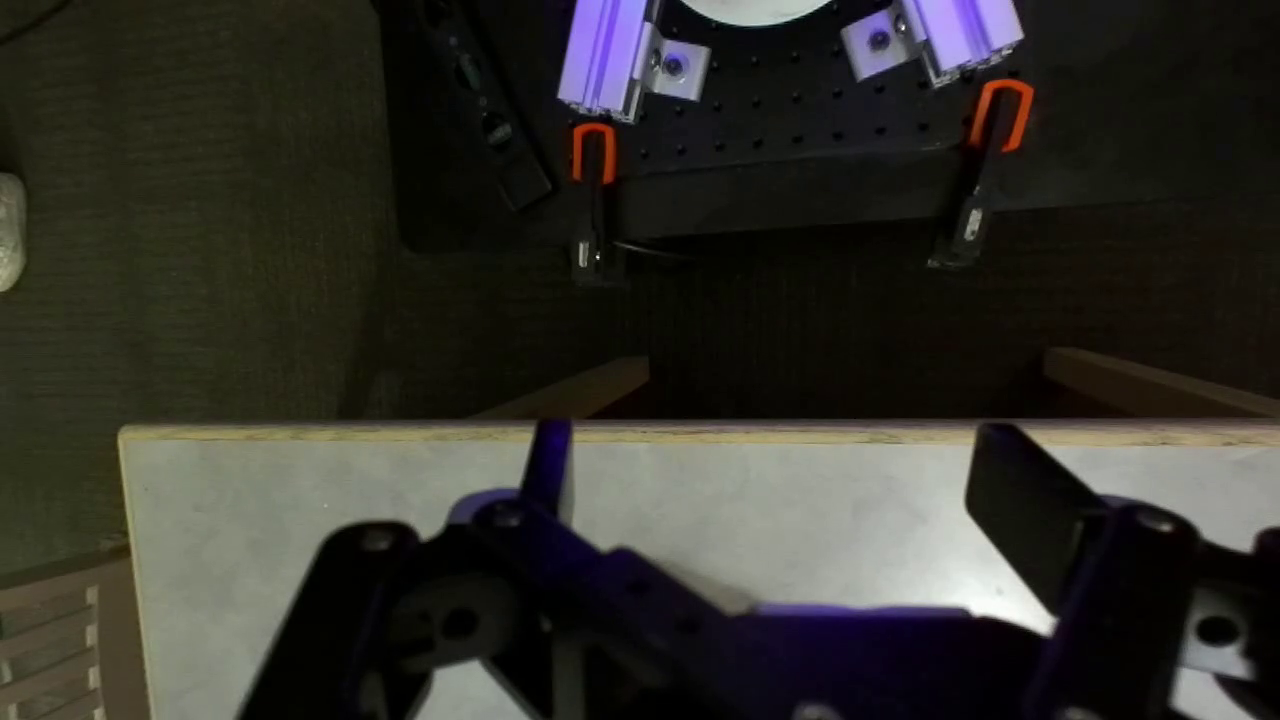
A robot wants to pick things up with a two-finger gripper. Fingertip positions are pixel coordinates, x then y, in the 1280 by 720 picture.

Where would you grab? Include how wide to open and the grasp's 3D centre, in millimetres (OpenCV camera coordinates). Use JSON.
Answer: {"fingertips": [[940, 165], [1014, 176]], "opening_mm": 42, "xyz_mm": [198, -114, 434]}

